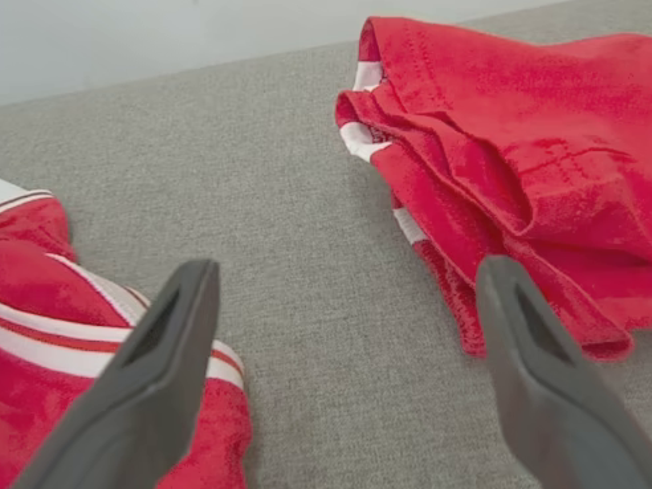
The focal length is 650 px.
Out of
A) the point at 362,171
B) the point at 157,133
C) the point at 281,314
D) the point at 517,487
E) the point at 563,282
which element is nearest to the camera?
the point at 563,282

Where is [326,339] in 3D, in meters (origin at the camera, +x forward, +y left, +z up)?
(0.221, 0.000, -0.032)

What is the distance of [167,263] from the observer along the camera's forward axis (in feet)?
0.850

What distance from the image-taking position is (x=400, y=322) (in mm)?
221

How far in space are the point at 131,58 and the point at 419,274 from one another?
42.0 cm

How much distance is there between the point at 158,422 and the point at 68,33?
538mm

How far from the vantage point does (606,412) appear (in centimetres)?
7.7

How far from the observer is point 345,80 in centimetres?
35.9

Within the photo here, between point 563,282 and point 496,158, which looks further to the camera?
point 496,158

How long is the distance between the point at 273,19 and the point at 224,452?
0.442 metres

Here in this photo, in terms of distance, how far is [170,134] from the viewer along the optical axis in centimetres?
34.0

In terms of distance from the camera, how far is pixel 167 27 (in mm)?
544

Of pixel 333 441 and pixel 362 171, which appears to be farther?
pixel 362 171

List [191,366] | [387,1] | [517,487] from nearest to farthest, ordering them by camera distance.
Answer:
[191,366] < [517,487] < [387,1]

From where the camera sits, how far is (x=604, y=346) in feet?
0.526

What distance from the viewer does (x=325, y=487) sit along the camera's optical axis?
188mm

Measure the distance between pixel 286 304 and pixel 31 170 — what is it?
0.177 meters

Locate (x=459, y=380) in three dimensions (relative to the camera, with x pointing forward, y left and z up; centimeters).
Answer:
(20.2, -4.1, -4.2)

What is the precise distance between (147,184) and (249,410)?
0.447 feet

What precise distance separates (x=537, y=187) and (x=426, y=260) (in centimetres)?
6.7

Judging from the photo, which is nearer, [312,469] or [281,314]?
[312,469]

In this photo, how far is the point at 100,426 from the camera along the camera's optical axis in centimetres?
7.7

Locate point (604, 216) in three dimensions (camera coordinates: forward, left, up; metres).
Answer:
(0.166, -0.073, 0.007)
